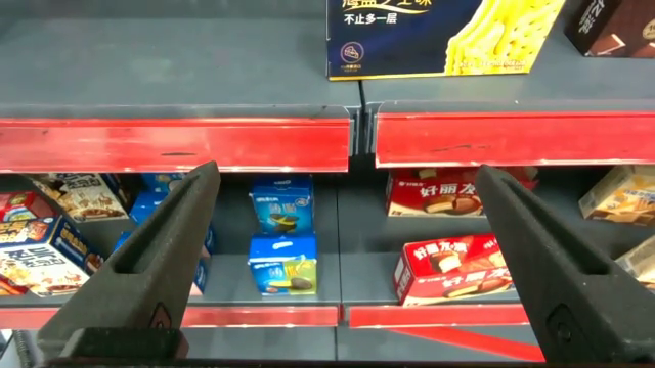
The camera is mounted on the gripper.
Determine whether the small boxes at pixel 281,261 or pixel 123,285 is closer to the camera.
Pixel 123,285.
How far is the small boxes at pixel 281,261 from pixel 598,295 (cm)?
About 44.4 cm.
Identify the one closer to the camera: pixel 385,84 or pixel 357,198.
Pixel 385,84.
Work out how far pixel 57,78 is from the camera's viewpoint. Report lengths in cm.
About 26.2 cm.
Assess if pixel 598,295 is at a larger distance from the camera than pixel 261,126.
No.
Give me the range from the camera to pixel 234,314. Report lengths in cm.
About 56.4 cm.
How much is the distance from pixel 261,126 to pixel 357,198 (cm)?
About 47.3 cm.
